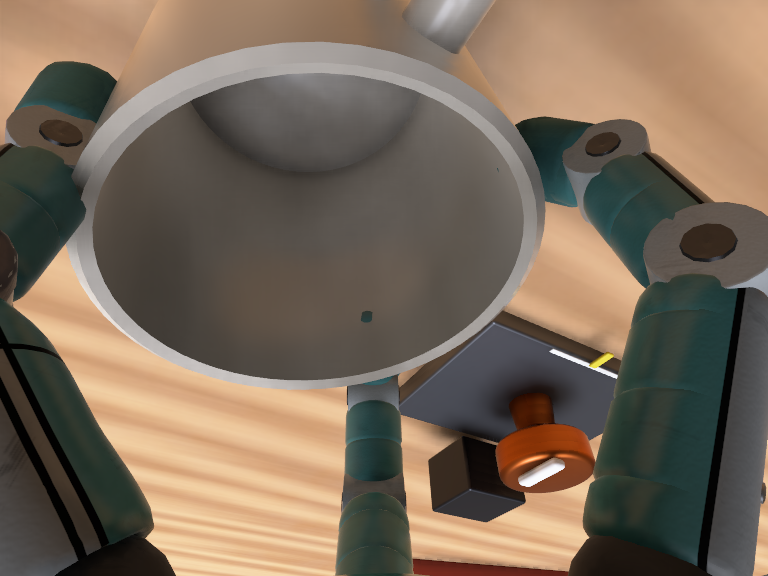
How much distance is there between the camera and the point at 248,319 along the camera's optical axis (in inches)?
5.07

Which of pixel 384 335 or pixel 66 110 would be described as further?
pixel 384 335

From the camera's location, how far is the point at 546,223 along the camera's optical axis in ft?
0.713

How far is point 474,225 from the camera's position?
0.121 meters

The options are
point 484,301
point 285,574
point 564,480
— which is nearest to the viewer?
point 484,301

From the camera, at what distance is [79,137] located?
7.7 centimetres

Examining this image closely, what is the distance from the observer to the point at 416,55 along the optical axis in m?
0.068

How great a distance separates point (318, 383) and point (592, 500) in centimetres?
8.1

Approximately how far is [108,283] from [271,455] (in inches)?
12.13

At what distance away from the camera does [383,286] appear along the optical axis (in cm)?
14.0

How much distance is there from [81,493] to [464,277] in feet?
0.299

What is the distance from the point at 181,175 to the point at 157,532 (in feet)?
1.537

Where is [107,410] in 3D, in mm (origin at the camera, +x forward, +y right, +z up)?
(321, -178, -79)

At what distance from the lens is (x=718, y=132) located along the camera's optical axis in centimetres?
18.8

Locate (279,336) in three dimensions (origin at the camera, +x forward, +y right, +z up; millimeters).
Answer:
(130, -27, -13)

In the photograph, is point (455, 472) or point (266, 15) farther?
point (455, 472)

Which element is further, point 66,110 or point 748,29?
point 748,29

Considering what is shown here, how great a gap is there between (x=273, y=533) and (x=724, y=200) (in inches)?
18.46

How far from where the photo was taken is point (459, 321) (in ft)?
0.389

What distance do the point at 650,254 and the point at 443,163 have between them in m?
0.082

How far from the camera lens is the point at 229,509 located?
0.444 meters

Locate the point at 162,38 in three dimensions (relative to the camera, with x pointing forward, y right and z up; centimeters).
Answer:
(7.6, -3.4, 3.8)

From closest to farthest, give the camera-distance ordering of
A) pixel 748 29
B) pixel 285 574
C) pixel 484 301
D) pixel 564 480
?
pixel 484 301, pixel 748 29, pixel 564 480, pixel 285 574
